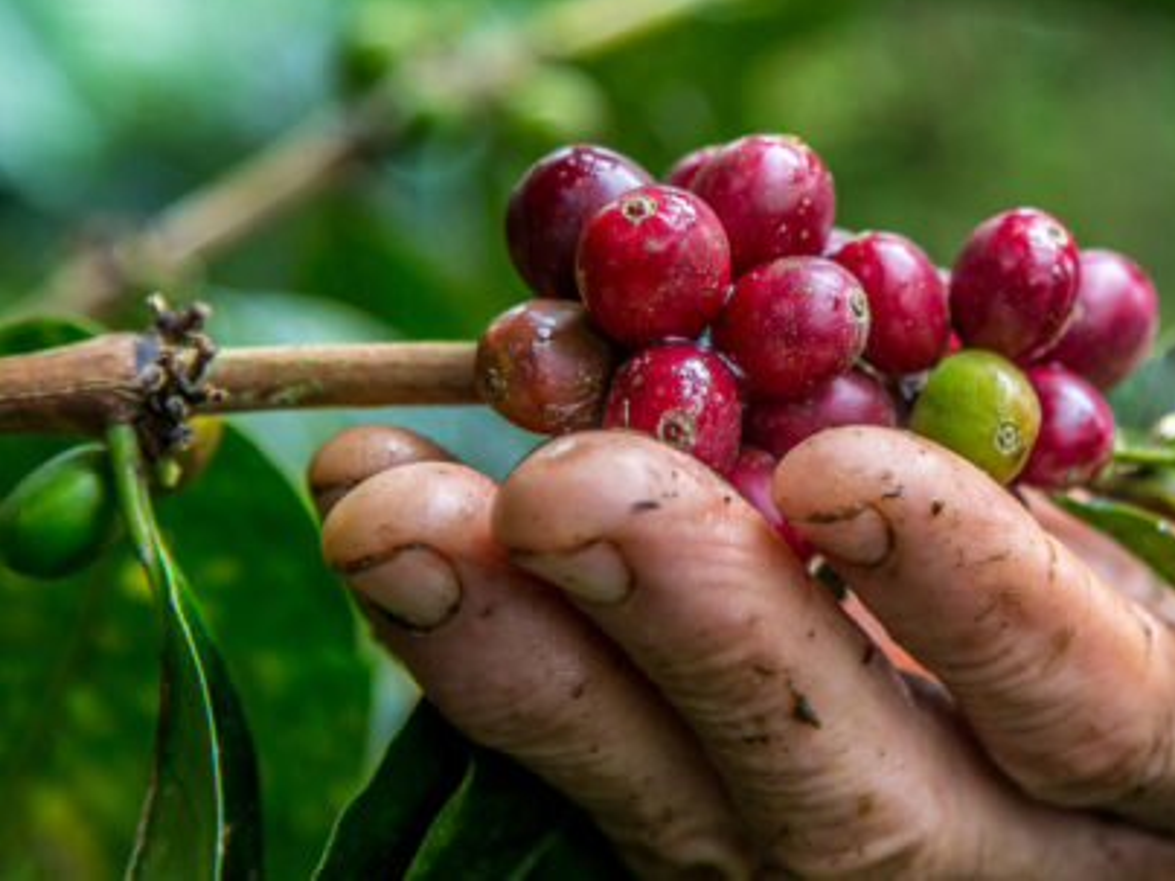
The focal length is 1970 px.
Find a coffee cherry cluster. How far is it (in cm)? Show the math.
Pixel: (804, 321)
Endpoints: (513, 263), (1135, 361)
Size in the image = sqrt((1135 - 513)^2 + (361 - 263)^2) = 630 px
Physical size: about 6.1 cm
Depth = focal length * physical size / size in the image = 1970 * 6.1 / 630 = 19.1 cm
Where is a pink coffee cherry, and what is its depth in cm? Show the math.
Pixel: (652, 266)
Endpoints: (615, 338), (690, 196)
Size in the image = sqrt((690 - 615)^2 + (338 - 196)^2) = 161 px
Physical size: about 1.5 cm
Depth = focal length * physical size / size in the image = 1970 * 1.5 / 161 = 18.4 cm
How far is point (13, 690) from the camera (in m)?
0.22
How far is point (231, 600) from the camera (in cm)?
21.9
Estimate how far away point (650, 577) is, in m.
0.17
